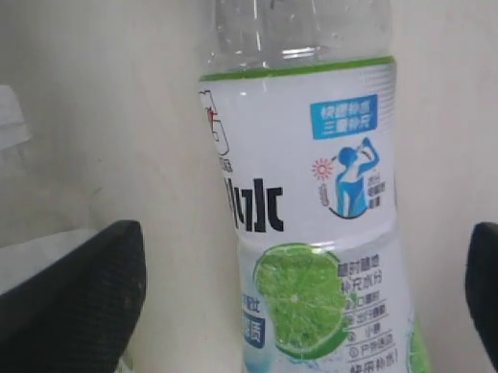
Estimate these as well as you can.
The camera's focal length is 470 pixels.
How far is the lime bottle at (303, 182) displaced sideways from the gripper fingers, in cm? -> Left by 0.2 cm
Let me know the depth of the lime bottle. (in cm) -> 13.7 cm
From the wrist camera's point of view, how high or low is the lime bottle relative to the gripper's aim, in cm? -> Up by 1.0 cm
